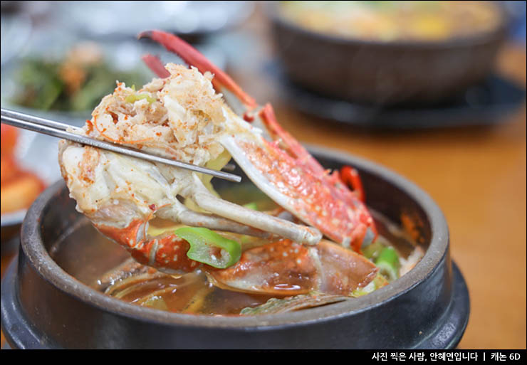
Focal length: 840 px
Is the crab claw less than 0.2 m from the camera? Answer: No.
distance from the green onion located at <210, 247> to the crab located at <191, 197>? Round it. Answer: About 0.02 m.
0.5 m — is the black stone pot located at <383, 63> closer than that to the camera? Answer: No.
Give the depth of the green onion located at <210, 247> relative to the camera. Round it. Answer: Around 0.33 m.
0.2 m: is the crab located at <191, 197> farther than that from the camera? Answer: Yes.
